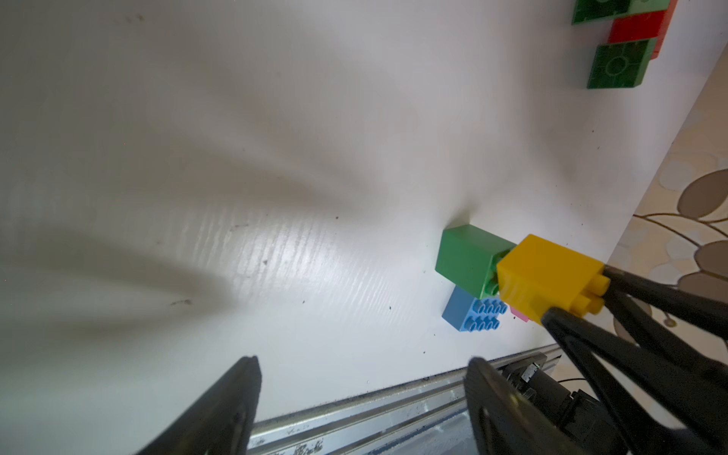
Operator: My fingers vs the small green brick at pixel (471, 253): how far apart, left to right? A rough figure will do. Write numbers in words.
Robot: right: seven centimetres
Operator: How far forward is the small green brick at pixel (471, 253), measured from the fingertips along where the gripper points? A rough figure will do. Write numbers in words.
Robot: eight centimetres
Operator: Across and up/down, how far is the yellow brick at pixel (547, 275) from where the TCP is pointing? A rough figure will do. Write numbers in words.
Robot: right: ten centimetres and up: zero centimetres
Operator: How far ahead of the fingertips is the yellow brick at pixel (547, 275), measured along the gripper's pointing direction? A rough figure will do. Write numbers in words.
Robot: five centimetres
